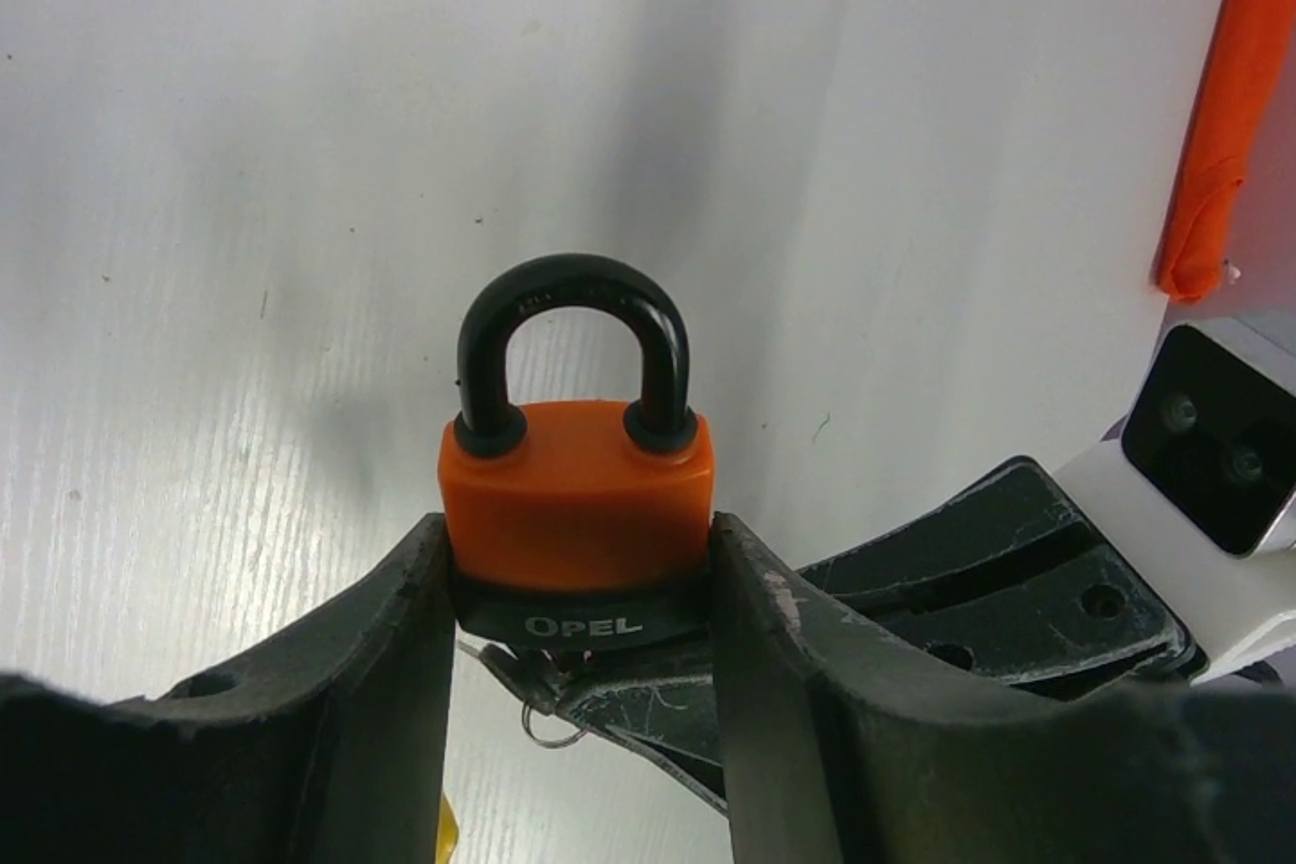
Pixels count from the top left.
1. Scanning upward from the bottom edge of the image, which of the orange padlock or the black shackle do you hit last?
the black shackle
2. Using screen coordinates where y increases downward, is the dy needed to move a cursor from the black shackle to the orange padlock negative or positive?
positive
